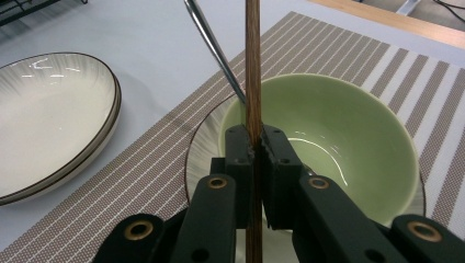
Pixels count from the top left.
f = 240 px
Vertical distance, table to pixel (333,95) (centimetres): 6.4
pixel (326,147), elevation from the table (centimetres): 2.0
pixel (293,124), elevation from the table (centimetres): 3.2
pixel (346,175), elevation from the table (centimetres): 1.9
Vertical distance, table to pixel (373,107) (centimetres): 7.0
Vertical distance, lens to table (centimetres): 20.5
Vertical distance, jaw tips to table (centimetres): 10.9
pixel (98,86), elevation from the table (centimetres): 2.1
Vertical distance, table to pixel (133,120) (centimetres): 0.0
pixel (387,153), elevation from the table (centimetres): 5.9
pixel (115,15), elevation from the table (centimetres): 0.0
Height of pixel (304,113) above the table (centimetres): 4.2
